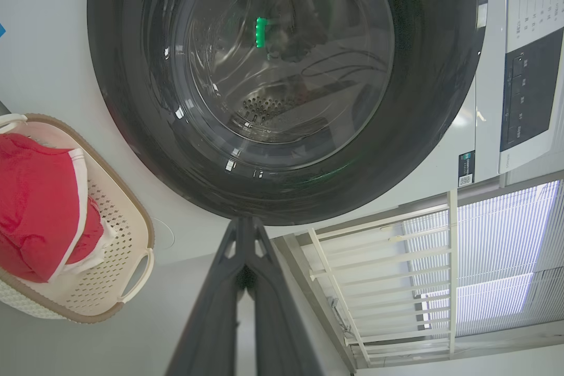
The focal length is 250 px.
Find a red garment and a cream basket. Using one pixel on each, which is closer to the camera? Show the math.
Red garment: at (23, 179), depth ≈ 33.3 cm
Cream basket: at (85, 296), depth ≈ 41.1 cm
Depths: 33.3 < 41.1
Closer: red garment
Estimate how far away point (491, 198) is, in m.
1.27
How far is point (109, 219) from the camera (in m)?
0.50
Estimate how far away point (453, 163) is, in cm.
40.8
